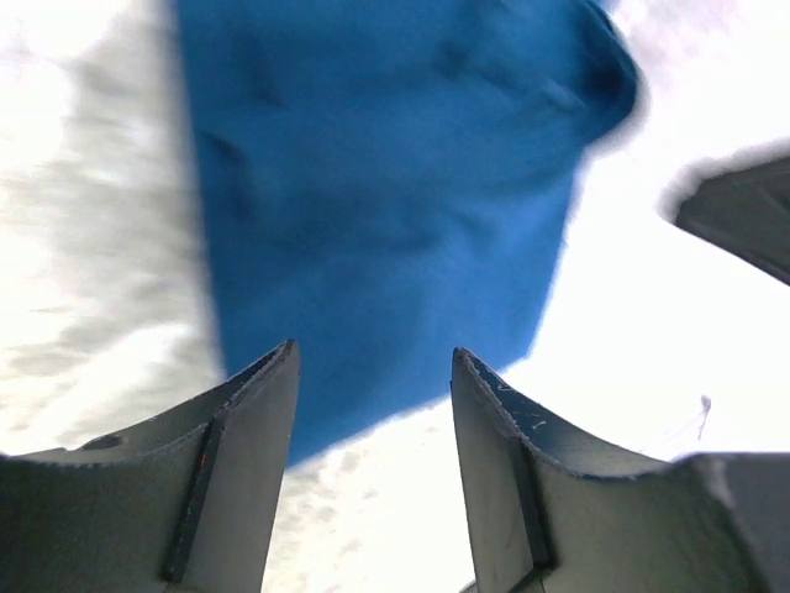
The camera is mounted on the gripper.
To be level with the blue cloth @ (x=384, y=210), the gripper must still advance 3.4 inches.
